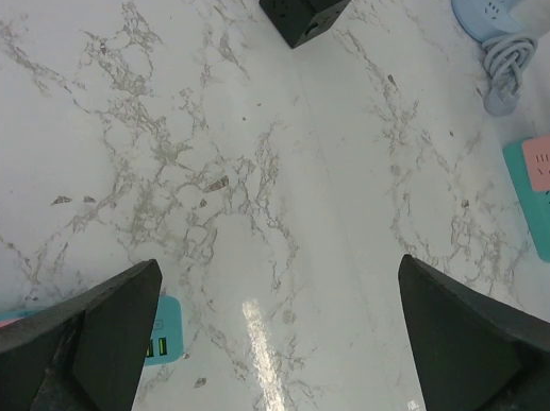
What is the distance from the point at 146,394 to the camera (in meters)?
0.320

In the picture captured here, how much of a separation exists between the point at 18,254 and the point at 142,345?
0.236 metres

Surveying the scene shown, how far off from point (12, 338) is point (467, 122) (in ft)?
1.687

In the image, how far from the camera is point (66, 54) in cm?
35.7

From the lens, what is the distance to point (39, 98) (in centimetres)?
34.3

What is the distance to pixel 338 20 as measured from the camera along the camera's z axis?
46.2cm

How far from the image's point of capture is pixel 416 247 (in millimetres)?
432

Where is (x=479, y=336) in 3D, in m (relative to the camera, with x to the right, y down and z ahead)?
(0.042, 0.027, 0.083)

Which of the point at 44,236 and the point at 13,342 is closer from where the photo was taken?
the point at 13,342

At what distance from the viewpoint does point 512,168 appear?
0.495 meters

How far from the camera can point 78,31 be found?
14.38 inches

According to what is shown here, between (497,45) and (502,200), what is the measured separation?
185 millimetres

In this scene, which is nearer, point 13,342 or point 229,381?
point 13,342

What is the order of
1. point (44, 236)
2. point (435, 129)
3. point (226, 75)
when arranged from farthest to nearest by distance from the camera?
point (435, 129) → point (226, 75) → point (44, 236)

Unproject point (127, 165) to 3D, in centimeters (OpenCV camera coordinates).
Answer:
(-12.4, -3.4, 35.4)

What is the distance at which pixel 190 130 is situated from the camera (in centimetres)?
37.9

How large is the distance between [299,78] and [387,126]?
11.0 cm

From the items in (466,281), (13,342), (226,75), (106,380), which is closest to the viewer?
(13,342)

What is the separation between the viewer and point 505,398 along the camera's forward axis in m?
0.073

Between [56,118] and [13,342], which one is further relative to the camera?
[56,118]

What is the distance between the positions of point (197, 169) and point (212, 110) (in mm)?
59

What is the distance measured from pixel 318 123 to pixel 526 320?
0.355 m

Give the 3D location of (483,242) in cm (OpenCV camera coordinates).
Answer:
(23.6, 4.2, 46.3)
